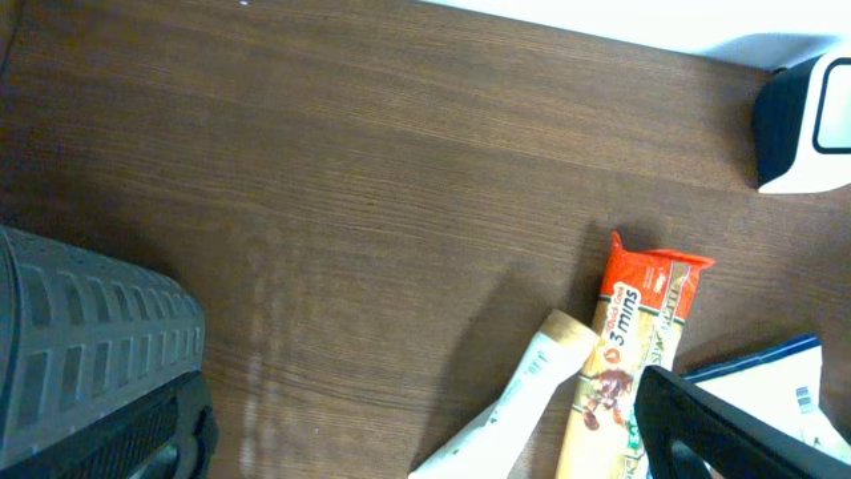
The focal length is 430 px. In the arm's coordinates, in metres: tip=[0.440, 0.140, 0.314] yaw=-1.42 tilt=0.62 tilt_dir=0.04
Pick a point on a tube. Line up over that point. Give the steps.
Tube: pixel (480, 453)
Spot straight below the gripper: (399, 327)
Offset right in the image ≈ 0.072 m
Offset up in the image ≈ -0.107 m
Image right, in the arm's axes = (cos(yaw), sin(yaw)) = (cos(-1.42), sin(-1.42)) = (0.150, -0.989)
Image up, in the arm's axes = (-sin(yaw), cos(yaw)) = (0.989, 0.150)
Move = offset right × image right + offset up × image up = 0.072 × (0.150, -0.989) + (-0.107) × (0.989, 0.150) = (-0.095, -0.087) m
Target = tip + move = (0.440, 0.140) + (-0.095, -0.087) = (0.345, 0.053) m
Distance to move = √((-0.095)² + (-0.087)²) = 0.129 m
Lined up before the move (within 0.02 m)? 0.129 ≥ 0.02, so no
